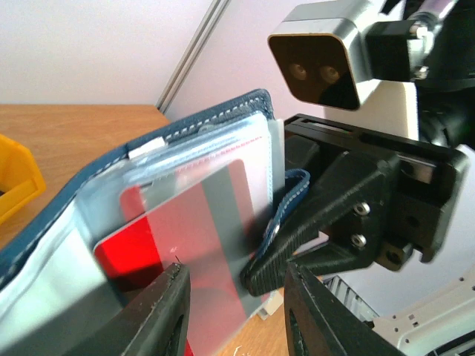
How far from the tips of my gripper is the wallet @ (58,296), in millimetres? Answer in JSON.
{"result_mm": 52}
